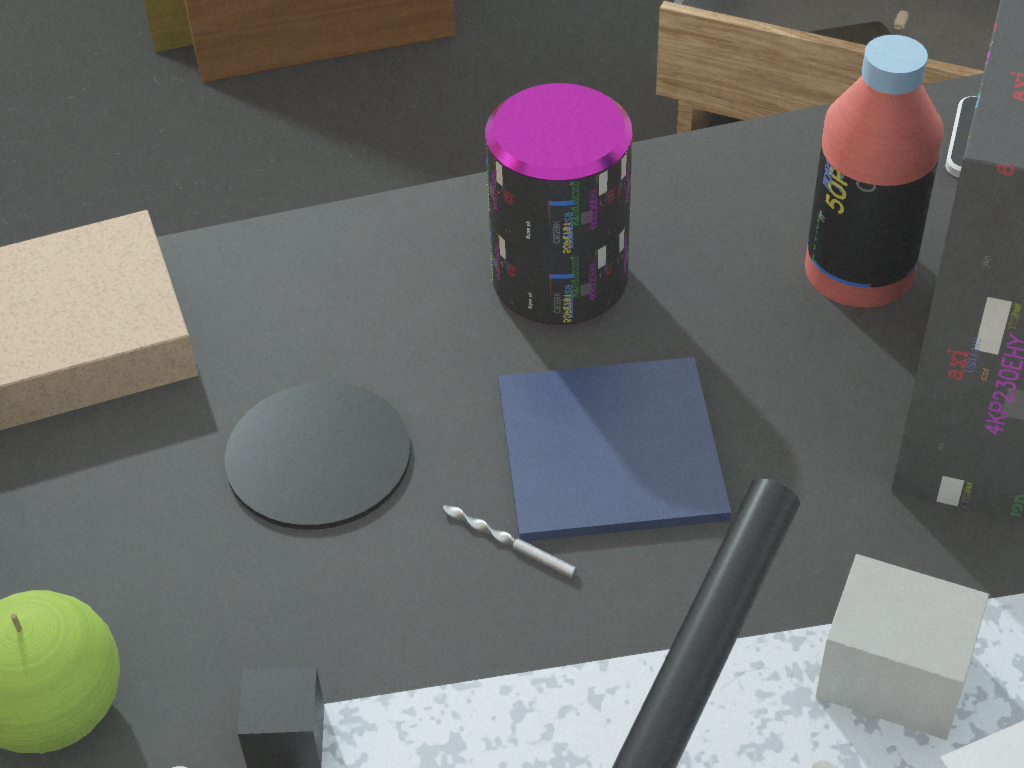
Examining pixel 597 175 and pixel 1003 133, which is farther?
pixel 597 175

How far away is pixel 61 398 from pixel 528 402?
0.239m

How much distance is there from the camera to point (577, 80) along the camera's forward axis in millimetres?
2228

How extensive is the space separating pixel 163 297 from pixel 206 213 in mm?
1194

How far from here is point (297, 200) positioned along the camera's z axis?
209.0 centimetres

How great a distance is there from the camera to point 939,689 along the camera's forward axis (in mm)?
733

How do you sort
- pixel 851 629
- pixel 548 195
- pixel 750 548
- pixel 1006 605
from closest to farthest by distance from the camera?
pixel 750 548 → pixel 851 629 → pixel 1006 605 → pixel 548 195

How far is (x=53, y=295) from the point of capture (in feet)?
2.993

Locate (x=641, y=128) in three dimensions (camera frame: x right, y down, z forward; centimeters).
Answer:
(16.1, -31.7, 216.1)

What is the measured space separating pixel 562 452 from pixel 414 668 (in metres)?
0.139

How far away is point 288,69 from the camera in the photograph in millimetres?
2259

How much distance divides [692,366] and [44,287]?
0.342 m

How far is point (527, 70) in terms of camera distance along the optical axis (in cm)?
224.4

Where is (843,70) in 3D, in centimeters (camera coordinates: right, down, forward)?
(31.7, -29.9, 166.2)

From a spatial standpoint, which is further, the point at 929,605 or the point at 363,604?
the point at 363,604

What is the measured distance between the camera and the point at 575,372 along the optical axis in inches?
35.41

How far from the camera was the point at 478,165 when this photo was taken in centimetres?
212.3
